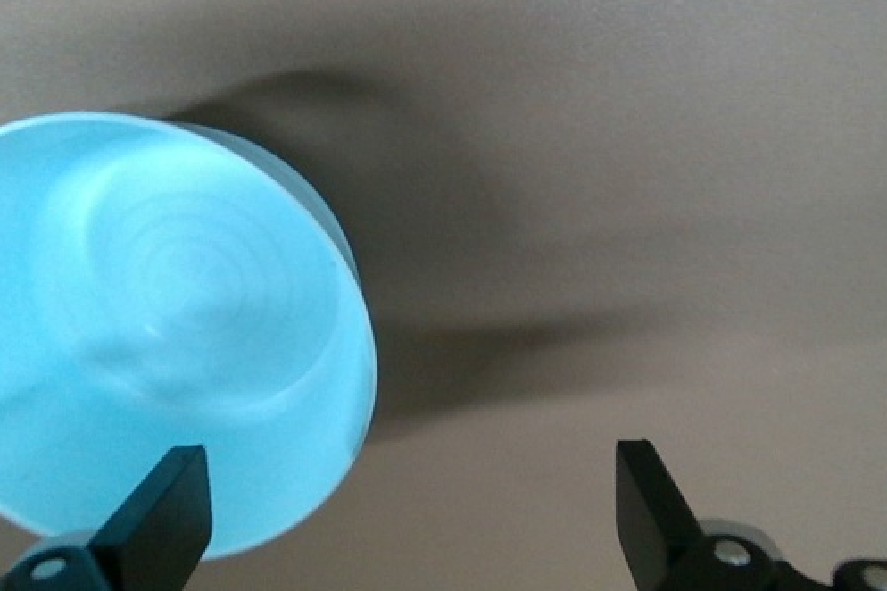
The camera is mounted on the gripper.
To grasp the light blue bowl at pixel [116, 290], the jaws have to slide left.
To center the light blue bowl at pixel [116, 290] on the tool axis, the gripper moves 3.6 inches to the left and 1.2 inches up.
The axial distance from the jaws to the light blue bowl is 1.9 inches.
